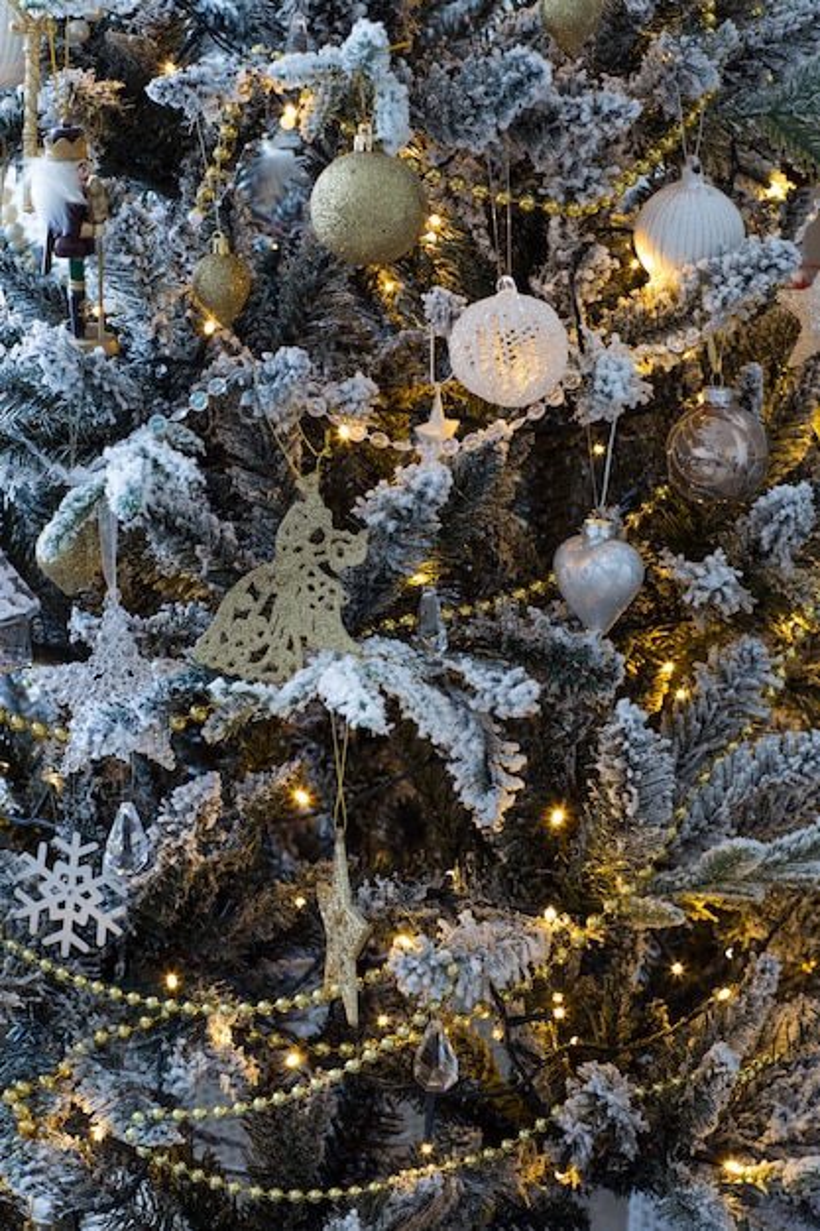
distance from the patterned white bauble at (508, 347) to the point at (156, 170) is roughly 0.4 m
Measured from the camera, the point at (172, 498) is 1.4 m away.
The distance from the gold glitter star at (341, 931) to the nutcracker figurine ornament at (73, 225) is 0.5 m.
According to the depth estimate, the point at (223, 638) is 1.4 m from the camera.
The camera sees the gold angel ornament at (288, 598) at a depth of 1.4 m.
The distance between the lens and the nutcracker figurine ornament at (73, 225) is 1.4 m.
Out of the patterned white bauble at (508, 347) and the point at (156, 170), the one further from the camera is the point at (156, 170).
